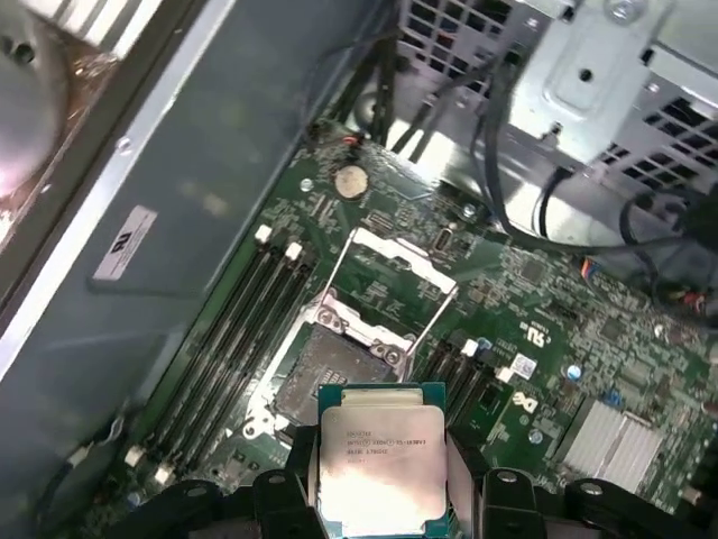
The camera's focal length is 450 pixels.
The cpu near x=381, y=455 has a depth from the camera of 0.152 metres.
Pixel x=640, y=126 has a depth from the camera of 0.232 metres.
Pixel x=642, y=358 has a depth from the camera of 0.265 metres.
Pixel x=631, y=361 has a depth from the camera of 0.265 metres.
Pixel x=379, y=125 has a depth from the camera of 0.288 metres.
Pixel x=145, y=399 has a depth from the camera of 0.269 metres.
